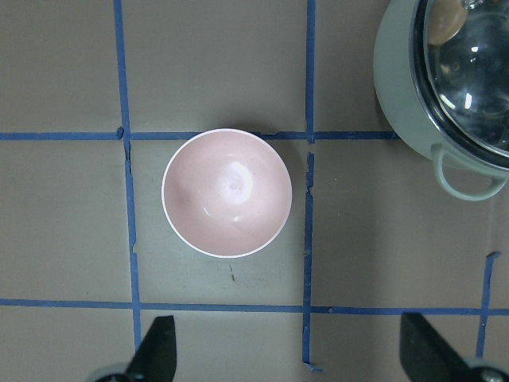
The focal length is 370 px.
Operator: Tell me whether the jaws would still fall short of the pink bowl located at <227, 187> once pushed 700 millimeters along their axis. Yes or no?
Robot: no
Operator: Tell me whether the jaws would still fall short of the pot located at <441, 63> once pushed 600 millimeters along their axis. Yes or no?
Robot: no
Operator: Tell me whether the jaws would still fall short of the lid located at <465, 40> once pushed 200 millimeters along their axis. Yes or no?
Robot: yes
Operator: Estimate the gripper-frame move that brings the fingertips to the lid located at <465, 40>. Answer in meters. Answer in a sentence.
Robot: The fingertips will meet the lid located at <465, 40> after a gripper-frame move of 0.217 meters to the right, 0.198 meters up and 0.262 meters forward.
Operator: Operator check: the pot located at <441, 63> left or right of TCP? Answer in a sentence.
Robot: To line up with the pot located at <441, 63>, the gripper must shift right.
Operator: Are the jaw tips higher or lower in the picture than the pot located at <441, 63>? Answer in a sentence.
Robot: The jaw tips are lower in the picture.
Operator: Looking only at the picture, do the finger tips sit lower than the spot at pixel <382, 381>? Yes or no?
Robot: No.
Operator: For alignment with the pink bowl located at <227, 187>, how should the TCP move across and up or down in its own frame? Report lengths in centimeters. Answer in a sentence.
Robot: Aligning the claw with the pink bowl located at <227, 187> in gripper coordinates takes 5.1 centimeters to the left and 3.0 centimeters up.
